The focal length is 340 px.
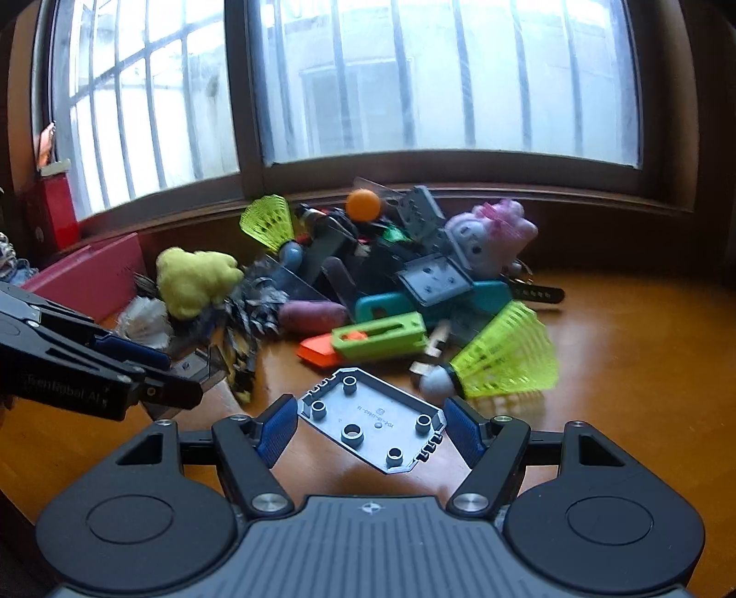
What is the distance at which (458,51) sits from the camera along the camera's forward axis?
0.480 m

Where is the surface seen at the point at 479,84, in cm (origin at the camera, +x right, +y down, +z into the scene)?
(20.1, -44.2, 51.0)

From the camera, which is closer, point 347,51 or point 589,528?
point 589,528

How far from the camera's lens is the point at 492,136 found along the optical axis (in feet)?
1.829

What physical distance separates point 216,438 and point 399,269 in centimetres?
24.2

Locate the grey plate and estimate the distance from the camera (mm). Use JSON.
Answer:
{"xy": [371, 426], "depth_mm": 145}

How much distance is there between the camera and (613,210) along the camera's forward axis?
35.9 cm

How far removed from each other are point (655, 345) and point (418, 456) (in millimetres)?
264

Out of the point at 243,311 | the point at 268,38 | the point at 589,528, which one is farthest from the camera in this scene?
the point at 268,38

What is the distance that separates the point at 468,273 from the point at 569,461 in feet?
0.852

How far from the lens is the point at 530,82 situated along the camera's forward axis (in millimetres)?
487

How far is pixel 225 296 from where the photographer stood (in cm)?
36.0

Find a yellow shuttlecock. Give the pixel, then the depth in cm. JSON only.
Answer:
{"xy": [496, 364], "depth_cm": 19.5}

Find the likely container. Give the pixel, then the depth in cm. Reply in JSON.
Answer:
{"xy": [91, 275], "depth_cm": 35.9}

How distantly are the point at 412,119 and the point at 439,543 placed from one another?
66.6cm

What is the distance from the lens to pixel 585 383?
0.696 feet

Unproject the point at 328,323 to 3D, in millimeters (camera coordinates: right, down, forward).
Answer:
(-38, 3, 292)

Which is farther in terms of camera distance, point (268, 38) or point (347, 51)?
point (347, 51)

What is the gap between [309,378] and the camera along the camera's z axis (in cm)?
25.2

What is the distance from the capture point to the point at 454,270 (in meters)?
0.298
